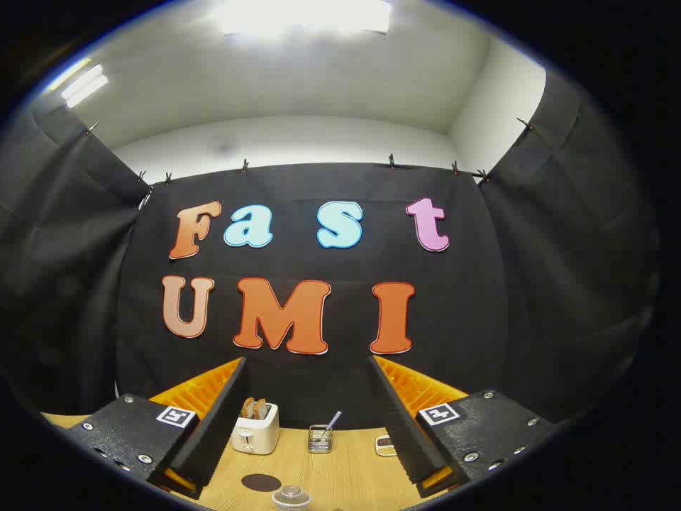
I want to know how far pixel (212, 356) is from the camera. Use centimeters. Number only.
66.7
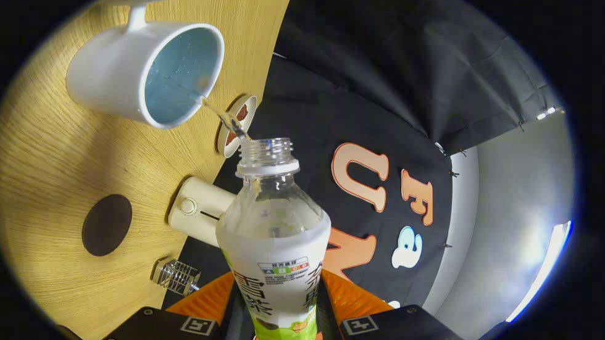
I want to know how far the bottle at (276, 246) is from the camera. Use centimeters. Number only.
7.8
